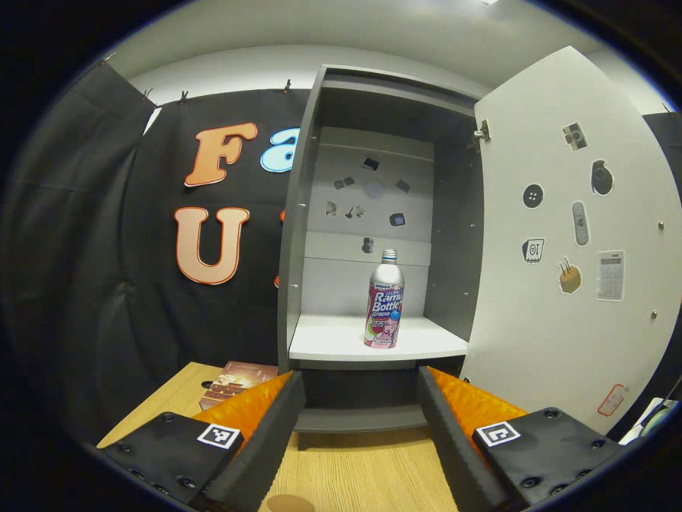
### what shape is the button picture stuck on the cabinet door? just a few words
round, like a disc

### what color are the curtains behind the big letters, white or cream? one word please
black

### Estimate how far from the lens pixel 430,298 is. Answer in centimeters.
63 cm

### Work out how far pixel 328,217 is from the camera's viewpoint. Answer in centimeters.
65 cm

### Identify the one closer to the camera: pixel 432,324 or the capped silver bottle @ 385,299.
The capped silver bottle @ 385,299

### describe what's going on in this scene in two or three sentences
a gripper with dark jaws and orange parts is facing an open grey cabinet with a white interior shelf, and a metallic drink bottle stands on that shelf. the cabinet door is swung open to the right and has various small pictures stuck on it. to the left, big cutout letters hang on dark fabric, and there's a wooden surface below.

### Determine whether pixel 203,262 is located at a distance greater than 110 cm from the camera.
No

